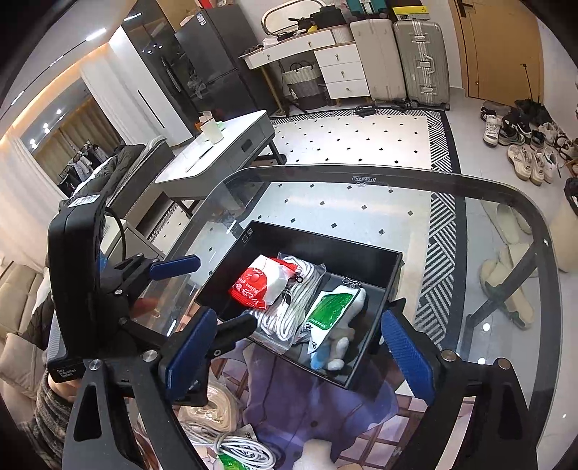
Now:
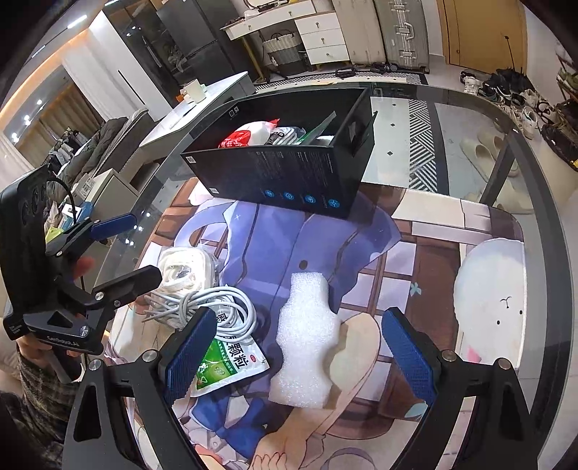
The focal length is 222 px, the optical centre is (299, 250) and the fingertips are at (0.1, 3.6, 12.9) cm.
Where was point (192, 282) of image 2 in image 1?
[220, 419]
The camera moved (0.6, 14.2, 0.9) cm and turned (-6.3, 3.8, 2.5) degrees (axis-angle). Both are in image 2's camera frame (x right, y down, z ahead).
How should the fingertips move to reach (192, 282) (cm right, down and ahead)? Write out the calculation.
Same point in image 1: (220, 419)
Lens distortion: too large to triangulate
Estimated depth ~ 18.9 cm
Right of the camera ~ -10.1 cm
Down from the camera ~ 3.0 cm
Offset = (right, down, depth) - fingertips = (-10.1, 3.0, 18.9) - (0.1, 3.6, 12.9) = (-10.2, -0.6, 6.0) cm
Between the fingers? no
